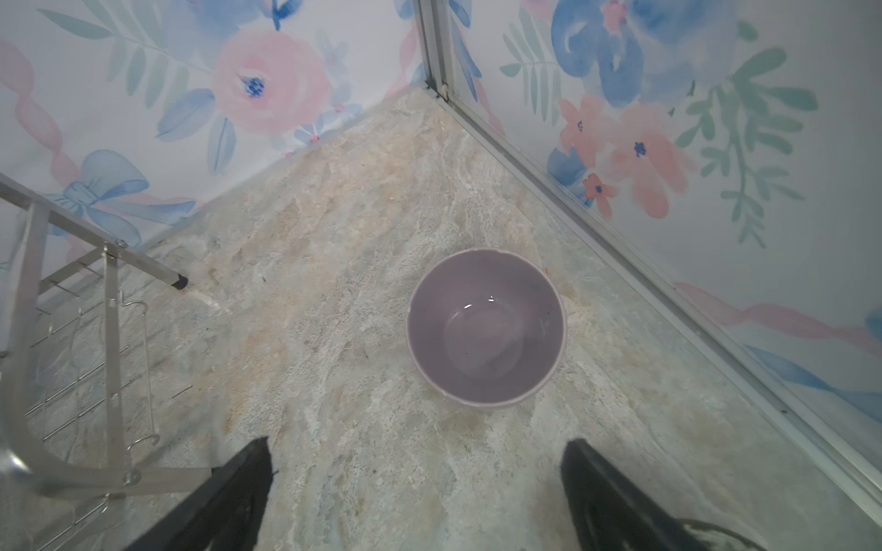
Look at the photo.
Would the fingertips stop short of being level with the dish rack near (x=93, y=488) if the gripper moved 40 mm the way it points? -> Yes
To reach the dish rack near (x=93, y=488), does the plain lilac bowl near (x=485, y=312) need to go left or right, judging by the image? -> Left
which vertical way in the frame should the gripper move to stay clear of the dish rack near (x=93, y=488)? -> Up
